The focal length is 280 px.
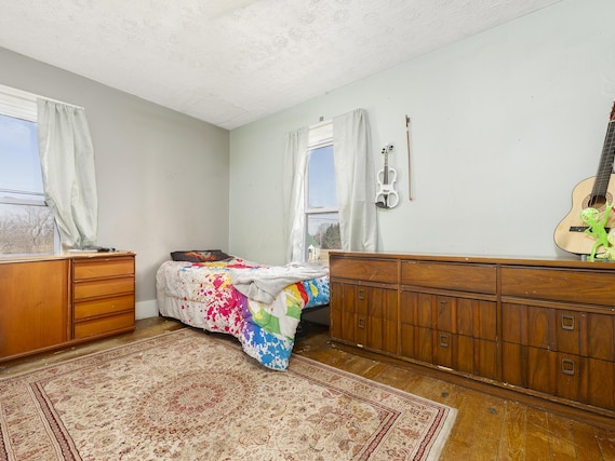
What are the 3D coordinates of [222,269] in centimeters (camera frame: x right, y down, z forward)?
(-91, 41, 294)

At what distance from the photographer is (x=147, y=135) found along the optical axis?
3.34m

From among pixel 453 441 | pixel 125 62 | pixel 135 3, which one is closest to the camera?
pixel 453 441

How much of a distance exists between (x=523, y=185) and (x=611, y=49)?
0.94 metres

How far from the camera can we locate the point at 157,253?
3.44m

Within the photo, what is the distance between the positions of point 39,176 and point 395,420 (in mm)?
3662

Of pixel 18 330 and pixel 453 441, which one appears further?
pixel 18 330

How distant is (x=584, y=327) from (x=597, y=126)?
4.34 ft

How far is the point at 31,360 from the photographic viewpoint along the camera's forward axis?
6.98 ft

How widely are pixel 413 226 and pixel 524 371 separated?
51.9 inches

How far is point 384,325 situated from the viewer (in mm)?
2153

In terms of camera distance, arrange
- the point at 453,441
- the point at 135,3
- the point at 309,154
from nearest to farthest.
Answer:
1. the point at 453,441
2. the point at 135,3
3. the point at 309,154

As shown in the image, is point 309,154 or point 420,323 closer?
point 420,323

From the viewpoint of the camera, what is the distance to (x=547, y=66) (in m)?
2.04

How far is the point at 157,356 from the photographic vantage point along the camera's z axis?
2201 millimetres

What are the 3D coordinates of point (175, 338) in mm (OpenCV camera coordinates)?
(-1248, 1020, 2606)

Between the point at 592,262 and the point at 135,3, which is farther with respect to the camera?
the point at 135,3

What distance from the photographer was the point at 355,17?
2108 mm

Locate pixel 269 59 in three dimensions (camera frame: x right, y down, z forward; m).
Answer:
(-0.36, -1.59, 2.59)

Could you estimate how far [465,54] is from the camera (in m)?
2.37

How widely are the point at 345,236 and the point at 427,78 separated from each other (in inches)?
64.3

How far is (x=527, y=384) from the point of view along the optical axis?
5.34ft

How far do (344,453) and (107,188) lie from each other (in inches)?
130
